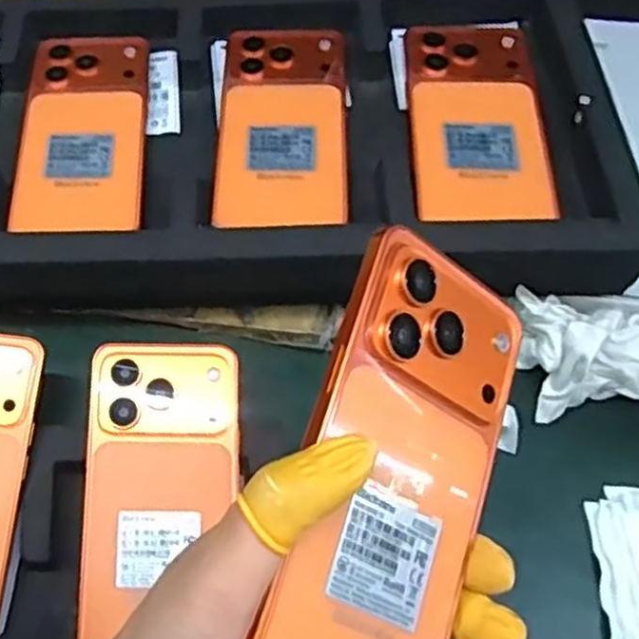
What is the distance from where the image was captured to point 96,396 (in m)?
0.358

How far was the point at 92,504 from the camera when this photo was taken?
345 millimetres

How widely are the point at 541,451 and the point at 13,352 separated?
0.297 meters

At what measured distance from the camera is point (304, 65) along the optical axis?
469 mm

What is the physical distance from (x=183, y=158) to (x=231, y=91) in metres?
0.058

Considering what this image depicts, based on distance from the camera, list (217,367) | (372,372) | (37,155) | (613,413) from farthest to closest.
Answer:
(613,413) → (37,155) → (217,367) → (372,372)

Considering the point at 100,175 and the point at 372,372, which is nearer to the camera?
the point at 372,372

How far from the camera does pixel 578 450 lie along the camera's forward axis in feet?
1.456

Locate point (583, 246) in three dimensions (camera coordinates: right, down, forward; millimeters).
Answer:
(130, -37, 403)

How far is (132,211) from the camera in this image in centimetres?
39.7

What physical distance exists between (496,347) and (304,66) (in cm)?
26.4

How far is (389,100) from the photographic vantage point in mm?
468

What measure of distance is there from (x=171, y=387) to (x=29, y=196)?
0.459 feet

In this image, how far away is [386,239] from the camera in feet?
0.814

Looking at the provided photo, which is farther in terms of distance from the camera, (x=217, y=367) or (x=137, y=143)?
(x=137, y=143)

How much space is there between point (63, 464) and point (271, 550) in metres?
0.200

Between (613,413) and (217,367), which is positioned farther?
(613,413)

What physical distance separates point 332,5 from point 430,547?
0.356 metres

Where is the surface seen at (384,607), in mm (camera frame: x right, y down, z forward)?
(18, 89, 233)

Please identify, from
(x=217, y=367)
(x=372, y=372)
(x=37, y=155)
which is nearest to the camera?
(x=372, y=372)

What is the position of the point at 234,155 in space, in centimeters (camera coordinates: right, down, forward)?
(-5.2, -9.6, 42.8)

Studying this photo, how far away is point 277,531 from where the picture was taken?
19.8cm

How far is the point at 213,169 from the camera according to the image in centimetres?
42.5
